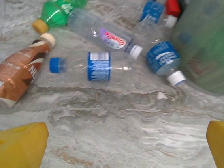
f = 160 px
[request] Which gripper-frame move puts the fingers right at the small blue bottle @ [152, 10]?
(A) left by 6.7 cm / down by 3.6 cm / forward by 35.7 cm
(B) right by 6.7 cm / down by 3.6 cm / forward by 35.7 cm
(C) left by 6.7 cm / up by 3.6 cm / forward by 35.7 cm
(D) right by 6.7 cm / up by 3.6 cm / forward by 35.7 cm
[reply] (D) right by 6.7 cm / up by 3.6 cm / forward by 35.7 cm
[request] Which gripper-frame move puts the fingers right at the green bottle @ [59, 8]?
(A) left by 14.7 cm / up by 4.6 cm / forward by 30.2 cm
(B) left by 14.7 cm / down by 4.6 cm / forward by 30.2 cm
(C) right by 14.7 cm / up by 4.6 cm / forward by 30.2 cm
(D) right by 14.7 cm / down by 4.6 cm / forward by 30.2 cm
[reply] (A) left by 14.7 cm / up by 4.6 cm / forward by 30.2 cm
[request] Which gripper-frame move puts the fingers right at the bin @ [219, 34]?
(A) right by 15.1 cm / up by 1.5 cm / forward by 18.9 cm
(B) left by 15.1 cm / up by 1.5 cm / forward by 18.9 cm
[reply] (A) right by 15.1 cm / up by 1.5 cm / forward by 18.9 cm
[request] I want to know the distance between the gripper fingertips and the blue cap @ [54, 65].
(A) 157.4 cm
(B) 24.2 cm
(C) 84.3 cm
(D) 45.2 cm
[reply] (B) 24.2 cm
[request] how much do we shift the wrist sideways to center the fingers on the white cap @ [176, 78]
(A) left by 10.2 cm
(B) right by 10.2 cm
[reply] (B) right by 10.2 cm
